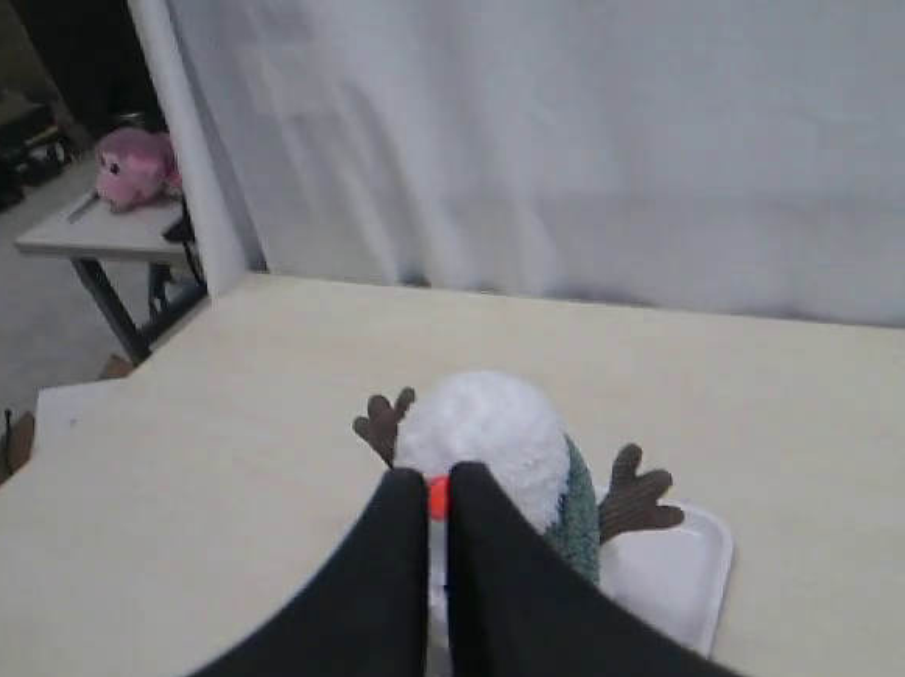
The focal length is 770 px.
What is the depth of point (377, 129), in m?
0.80
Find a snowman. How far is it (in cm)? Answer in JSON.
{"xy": [494, 436], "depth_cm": 41.1}
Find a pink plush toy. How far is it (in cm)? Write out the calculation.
Location: (136, 167)
Edge pixels: (125, 128), (142, 204)
Apparent span = √((142 − 125)² + (204 − 128)²) = 78 px
Actual span ≈ 12.3 cm
Depth = focal length × actual span / apparent span = 770 × 12.3 / 78 = 121.4 cm
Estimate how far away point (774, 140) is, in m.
0.64
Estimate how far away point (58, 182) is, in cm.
392.3
